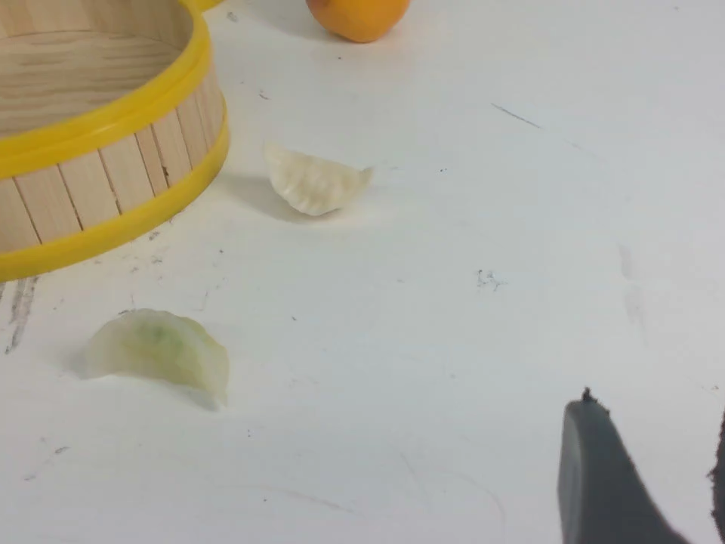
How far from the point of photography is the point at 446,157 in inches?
15.45

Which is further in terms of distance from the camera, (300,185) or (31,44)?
(31,44)

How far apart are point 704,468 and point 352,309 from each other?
152 millimetres

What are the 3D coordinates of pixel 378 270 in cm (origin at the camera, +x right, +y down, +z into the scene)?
(0.8, -0.1, 32.3)

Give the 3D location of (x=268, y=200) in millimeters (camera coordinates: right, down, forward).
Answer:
(-50, -38, 368)

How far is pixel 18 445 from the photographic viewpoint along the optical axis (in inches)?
10.19

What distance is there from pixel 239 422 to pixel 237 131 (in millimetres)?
216

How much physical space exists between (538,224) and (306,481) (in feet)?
0.587

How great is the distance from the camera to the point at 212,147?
0.380 m

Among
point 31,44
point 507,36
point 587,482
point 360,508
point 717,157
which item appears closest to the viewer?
point 587,482

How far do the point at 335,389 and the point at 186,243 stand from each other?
0.399ft

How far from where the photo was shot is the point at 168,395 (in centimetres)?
27.3

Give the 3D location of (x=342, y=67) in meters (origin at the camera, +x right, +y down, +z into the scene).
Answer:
(-0.014, -0.142, 0.483)

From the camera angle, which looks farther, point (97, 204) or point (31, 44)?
point (31, 44)

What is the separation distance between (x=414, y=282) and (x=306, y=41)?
273mm

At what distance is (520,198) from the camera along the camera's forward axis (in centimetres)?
36.1

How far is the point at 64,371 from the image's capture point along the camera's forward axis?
0.285 metres

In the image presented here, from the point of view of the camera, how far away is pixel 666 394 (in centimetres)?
26.2

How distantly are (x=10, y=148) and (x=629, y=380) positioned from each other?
269 millimetres

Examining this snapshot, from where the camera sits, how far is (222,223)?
0.355 meters

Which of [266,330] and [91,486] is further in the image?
[266,330]

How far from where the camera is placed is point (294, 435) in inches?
10.08

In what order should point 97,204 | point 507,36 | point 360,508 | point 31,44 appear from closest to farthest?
point 360,508 → point 97,204 → point 31,44 → point 507,36
